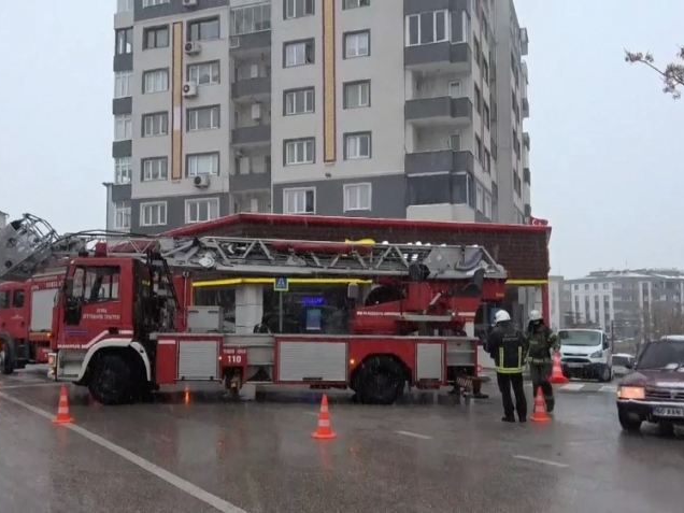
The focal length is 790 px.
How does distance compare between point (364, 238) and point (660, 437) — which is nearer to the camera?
point (660, 437)

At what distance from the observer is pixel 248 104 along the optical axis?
147 ft

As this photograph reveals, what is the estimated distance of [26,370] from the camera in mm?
26676

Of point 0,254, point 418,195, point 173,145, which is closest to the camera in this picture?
point 0,254

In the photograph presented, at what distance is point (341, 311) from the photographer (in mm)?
19203

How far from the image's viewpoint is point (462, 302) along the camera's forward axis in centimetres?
1665

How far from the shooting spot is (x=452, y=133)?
3875cm

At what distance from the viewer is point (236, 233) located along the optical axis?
88.9ft

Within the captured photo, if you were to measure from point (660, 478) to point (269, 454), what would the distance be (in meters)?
4.62

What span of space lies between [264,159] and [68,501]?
1499 inches

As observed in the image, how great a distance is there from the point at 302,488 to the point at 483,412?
757 cm

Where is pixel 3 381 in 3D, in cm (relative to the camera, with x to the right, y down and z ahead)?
(-904, 333, 2101)

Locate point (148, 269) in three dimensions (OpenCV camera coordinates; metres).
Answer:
(-3.95, 0.26, 16.09)

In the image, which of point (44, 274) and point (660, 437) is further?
point (44, 274)

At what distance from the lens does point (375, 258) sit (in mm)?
17082

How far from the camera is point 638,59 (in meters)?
14.9

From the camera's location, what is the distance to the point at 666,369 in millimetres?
12348

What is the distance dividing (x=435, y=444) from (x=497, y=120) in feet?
134

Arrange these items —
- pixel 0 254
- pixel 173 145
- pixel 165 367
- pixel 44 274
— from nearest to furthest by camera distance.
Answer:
pixel 165 367
pixel 0 254
pixel 44 274
pixel 173 145

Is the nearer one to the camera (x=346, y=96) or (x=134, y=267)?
(x=134, y=267)

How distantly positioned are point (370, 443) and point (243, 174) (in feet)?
111

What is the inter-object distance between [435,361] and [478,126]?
26.0 metres

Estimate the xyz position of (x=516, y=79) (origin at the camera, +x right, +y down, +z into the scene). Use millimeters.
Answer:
(12180, -12371, 55005)
